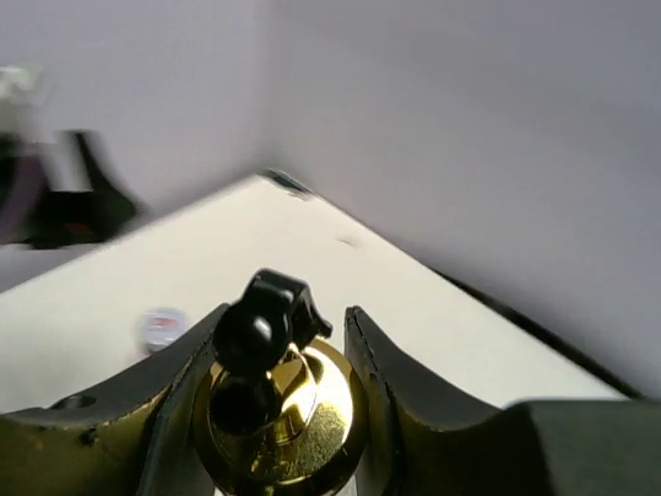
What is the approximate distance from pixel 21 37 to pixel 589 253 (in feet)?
2.663

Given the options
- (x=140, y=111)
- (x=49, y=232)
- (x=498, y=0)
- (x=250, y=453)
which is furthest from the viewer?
(x=140, y=111)

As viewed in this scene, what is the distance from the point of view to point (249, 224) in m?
0.893

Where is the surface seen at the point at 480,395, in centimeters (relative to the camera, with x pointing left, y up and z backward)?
(-20.5, -20.4, -66.2)

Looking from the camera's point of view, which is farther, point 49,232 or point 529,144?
point 529,144

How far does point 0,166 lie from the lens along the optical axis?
13.36 inches

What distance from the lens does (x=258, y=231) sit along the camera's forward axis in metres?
0.877

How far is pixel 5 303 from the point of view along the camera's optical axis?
70.1cm

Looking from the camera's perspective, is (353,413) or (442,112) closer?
(353,413)

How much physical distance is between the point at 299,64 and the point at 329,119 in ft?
0.357

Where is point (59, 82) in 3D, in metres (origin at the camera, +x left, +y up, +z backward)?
(0.389, 0.237, -0.674)

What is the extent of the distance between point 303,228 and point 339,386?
793 mm

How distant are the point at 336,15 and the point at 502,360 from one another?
586 millimetres

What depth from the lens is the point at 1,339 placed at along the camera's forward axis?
0.655 metres

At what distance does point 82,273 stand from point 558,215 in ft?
2.393

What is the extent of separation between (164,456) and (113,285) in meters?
0.744

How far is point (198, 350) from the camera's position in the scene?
0.338ft

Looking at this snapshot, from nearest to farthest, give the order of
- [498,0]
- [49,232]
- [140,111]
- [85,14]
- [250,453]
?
[250,453]
[49,232]
[498,0]
[85,14]
[140,111]

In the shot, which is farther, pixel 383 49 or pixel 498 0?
pixel 383 49

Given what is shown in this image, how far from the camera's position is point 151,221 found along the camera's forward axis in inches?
36.01

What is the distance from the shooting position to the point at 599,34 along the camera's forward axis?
21.70 inches

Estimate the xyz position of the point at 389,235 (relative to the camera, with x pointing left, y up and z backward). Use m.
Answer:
(-0.109, 0.024, -0.909)

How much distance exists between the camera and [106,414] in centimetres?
6.5
